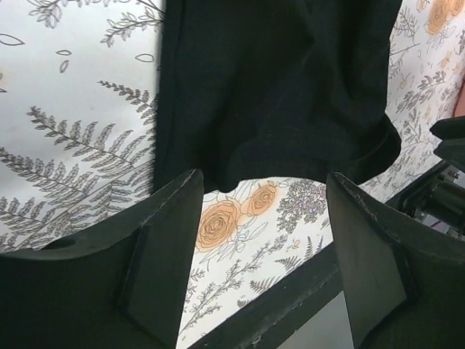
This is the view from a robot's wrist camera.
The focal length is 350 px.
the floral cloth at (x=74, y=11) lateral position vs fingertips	7.3 cm to the left
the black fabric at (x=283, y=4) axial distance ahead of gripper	7.5 cm
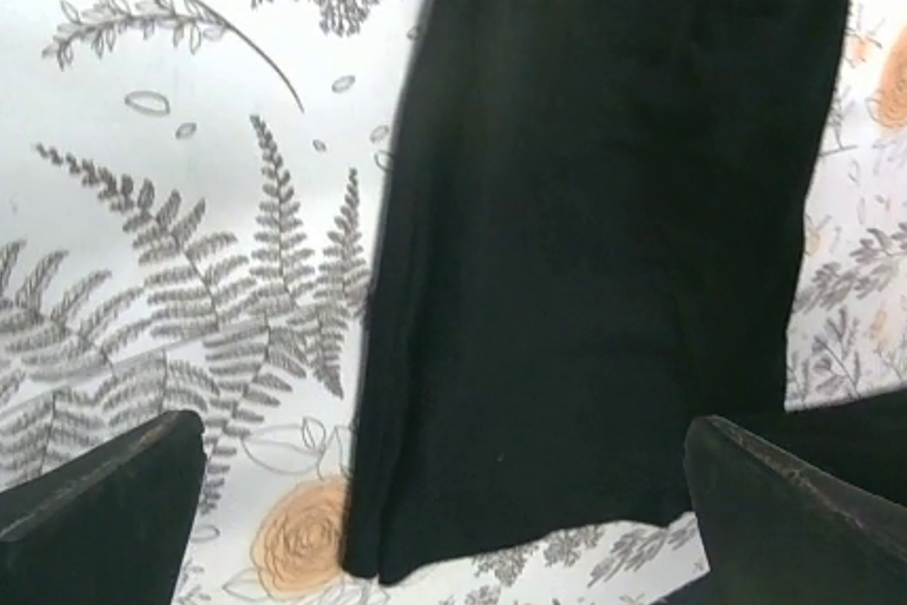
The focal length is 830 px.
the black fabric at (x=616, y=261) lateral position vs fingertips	5.2 cm to the right
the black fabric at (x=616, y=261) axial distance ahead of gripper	9.9 cm
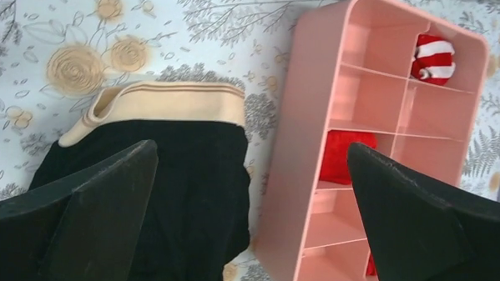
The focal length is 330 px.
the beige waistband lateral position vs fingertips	9.3 cm to the left
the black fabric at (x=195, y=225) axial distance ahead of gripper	2.3 cm
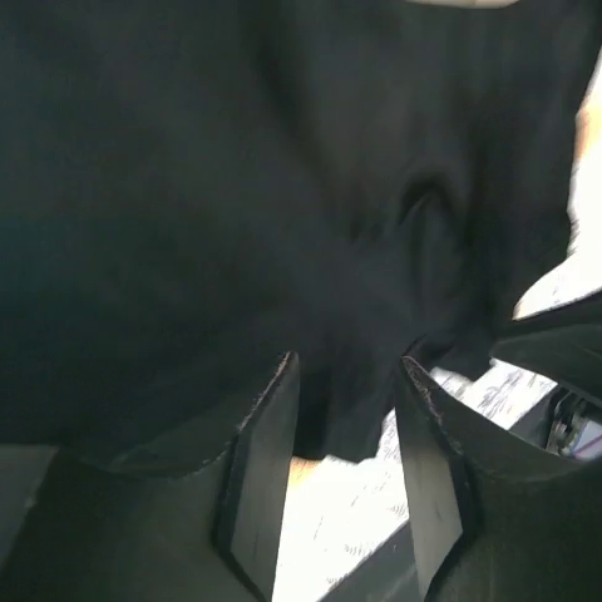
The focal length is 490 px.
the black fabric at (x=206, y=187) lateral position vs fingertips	3.9 cm to the left
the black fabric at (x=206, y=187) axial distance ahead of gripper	3.2 cm
